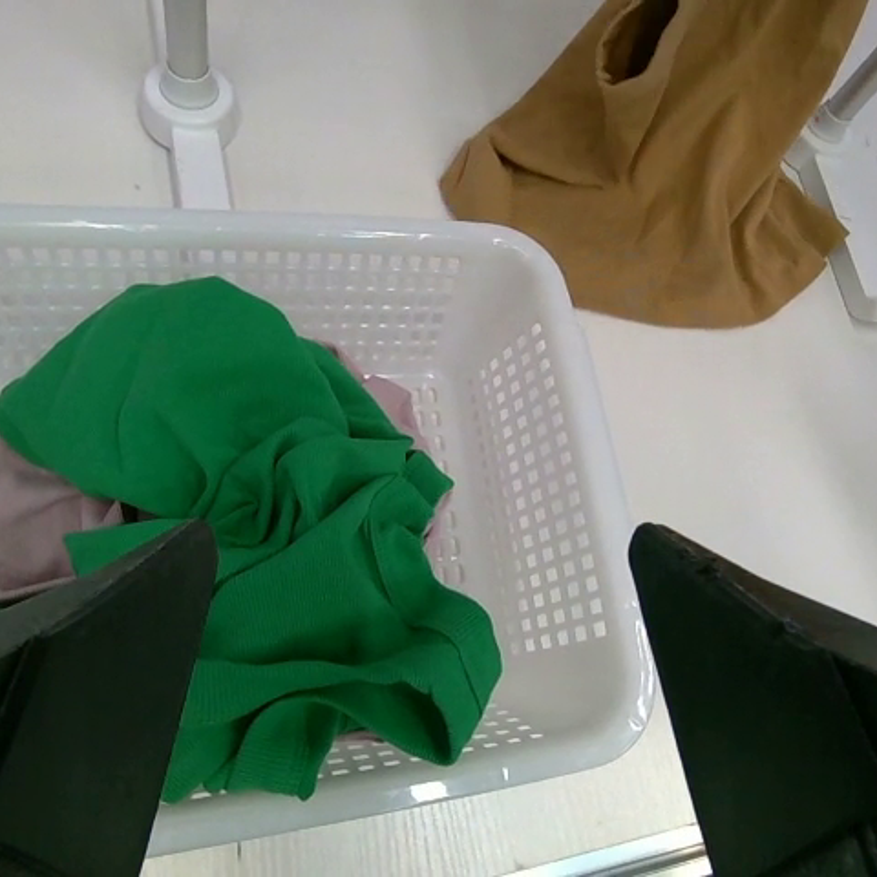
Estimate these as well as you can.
Which way should a virtual pan shift the view, left or right, so that the crumpled green garment @ <253, 474> drifts toward the centre?
1: right
2: left
2
Is the part of the crumpled green garment @ <253, 474> lost if only the right half of the frame is kept?
1: no
2: yes
2
If the left and right halves of the photo were swapped, would the part of the pale pink cloth @ <4, 519> end up in the right half?
1: no
2: yes
2
